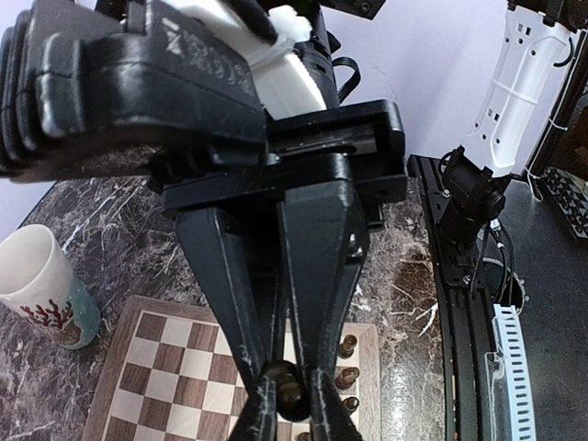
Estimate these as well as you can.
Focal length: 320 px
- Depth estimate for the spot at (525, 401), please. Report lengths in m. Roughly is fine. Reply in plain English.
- The spot at (525, 401) appears at a camera distance of 0.26 m.
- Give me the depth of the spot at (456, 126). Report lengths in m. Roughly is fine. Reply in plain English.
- Looking through the camera, the spot at (456, 126) is about 0.55 m away.
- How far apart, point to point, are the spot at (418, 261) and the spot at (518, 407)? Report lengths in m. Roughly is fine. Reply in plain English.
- The direct distance between the spot at (418, 261) and the spot at (518, 407) works out to 0.24 m.
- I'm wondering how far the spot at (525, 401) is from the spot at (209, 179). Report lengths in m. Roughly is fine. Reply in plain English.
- In the real scene, the spot at (209, 179) and the spot at (525, 401) are separated by 0.42 m, point to point.
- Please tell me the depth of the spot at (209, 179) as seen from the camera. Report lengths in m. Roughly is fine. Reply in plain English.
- Seen from the camera, the spot at (209, 179) lies at a depth of 0.11 m.
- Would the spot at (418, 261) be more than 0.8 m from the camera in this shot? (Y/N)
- N
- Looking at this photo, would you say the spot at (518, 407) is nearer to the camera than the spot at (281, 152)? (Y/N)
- N
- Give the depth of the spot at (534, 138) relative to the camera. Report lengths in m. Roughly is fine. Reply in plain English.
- The spot at (534, 138) has a depth from the camera of 0.50 m.
